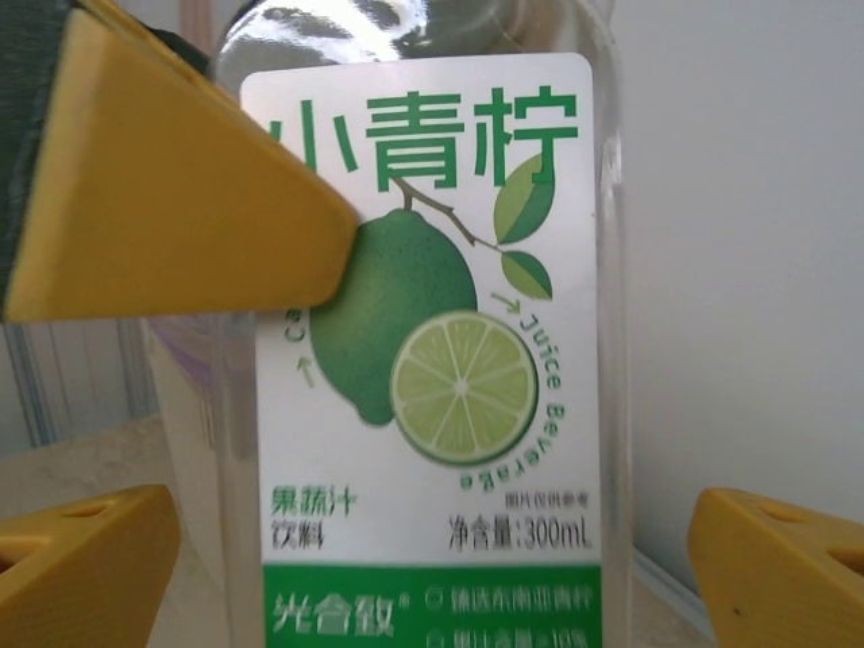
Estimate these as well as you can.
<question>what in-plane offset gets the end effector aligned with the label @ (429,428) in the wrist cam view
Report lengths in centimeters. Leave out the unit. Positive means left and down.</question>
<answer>(+0.0, -2.2)</answer>
